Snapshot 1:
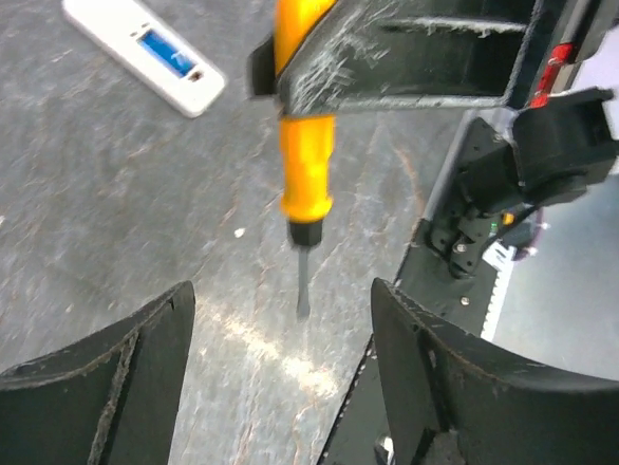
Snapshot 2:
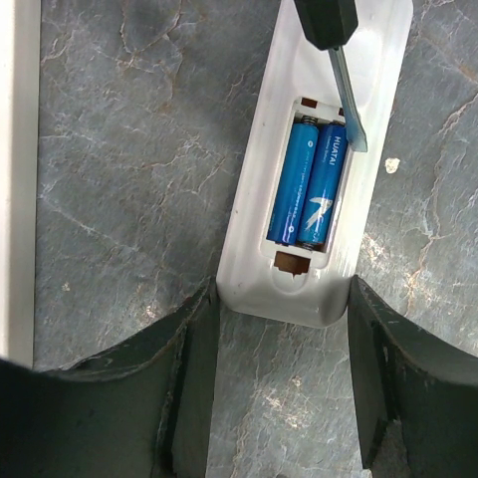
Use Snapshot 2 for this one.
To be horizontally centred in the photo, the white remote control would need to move right.
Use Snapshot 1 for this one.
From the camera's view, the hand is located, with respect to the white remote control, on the right.
